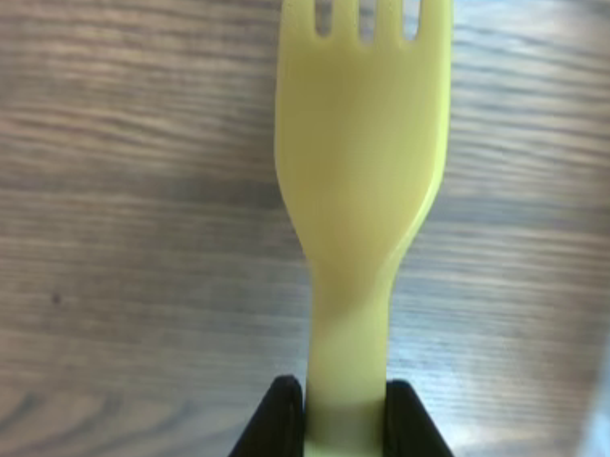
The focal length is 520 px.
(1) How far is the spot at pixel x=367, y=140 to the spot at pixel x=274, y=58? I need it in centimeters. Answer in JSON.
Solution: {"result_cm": 10}
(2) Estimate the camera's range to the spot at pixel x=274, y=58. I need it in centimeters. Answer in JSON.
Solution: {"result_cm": 17}
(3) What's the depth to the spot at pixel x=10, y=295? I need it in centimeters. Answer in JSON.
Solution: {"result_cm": 20}
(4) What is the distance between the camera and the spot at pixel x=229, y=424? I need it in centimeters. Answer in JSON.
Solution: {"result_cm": 21}
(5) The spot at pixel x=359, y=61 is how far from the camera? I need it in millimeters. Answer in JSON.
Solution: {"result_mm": 75}
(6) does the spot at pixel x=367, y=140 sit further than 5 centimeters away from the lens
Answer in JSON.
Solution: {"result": true}
